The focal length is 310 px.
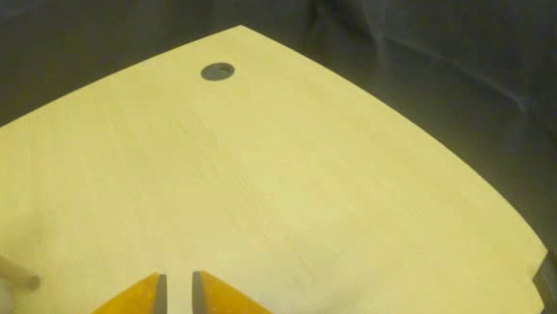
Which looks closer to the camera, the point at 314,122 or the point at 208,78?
the point at 314,122

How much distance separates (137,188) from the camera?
0.308m

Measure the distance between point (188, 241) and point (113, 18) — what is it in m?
0.494

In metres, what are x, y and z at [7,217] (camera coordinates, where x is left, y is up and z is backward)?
(0.320, -0.092, -0.257)

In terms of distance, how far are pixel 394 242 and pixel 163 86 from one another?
0.407 meters

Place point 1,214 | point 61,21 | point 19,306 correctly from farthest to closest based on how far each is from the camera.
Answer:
point 61,21 → point 1,214 → point 19,306

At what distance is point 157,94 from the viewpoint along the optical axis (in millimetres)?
432

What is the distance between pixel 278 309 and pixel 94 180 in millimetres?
260

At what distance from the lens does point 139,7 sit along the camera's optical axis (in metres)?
0.488

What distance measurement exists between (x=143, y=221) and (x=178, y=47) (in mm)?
426

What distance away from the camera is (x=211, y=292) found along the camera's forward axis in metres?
0.125

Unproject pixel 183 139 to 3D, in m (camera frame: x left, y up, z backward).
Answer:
(0.116, 0.024, -0.363)

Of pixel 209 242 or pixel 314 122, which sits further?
pixel 314 122

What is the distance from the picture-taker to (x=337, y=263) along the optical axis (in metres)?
0.256

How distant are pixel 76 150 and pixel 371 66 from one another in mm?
537

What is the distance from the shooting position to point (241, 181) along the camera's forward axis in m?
0.321

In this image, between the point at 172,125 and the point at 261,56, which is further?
the point at 261,56

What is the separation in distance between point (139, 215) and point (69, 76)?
1.337 ft

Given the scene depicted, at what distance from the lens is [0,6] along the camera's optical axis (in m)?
0.303

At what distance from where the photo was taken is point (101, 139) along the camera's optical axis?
36.0 centimetres

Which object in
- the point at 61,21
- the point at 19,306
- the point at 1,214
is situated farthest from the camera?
the point at 61,21

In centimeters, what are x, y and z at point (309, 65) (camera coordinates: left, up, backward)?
(-5.8, 16.3, -47.6)

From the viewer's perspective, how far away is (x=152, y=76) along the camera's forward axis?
471mm
